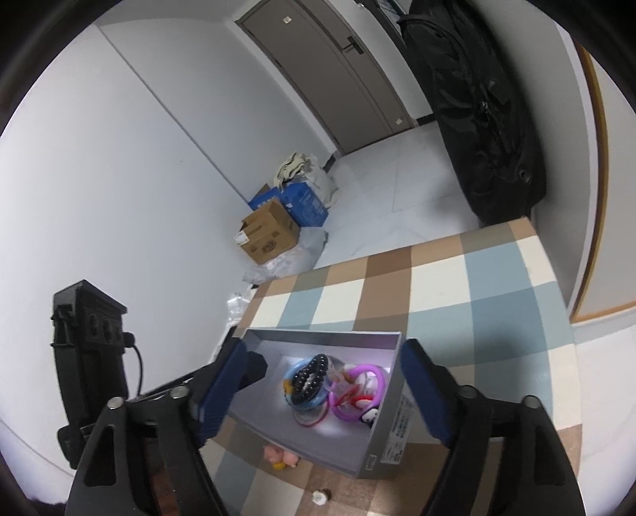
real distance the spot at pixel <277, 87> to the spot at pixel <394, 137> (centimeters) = 124
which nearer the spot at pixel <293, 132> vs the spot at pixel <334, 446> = spot at pixel <334, 446>
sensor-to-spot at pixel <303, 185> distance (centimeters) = 139
